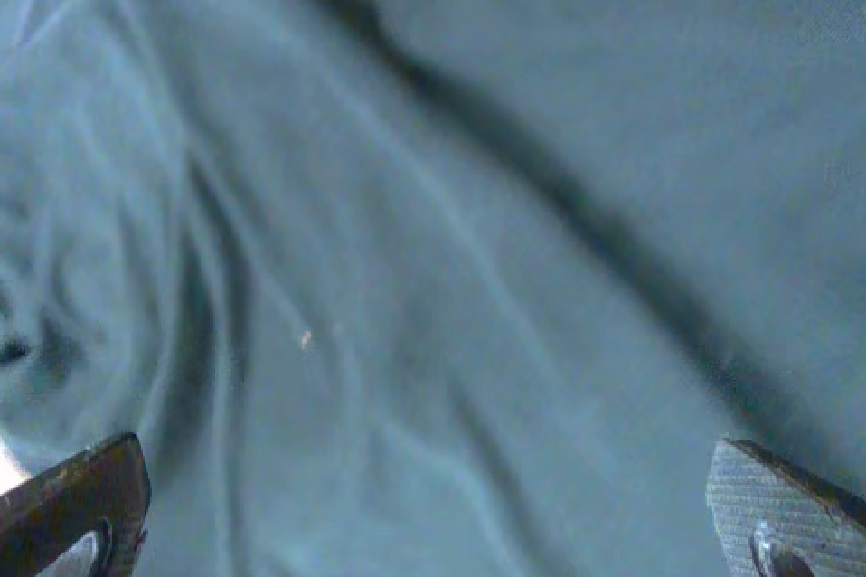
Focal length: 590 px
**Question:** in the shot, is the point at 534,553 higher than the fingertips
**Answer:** No

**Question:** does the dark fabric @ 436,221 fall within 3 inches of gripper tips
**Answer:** No

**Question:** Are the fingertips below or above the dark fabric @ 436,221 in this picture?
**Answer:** Below

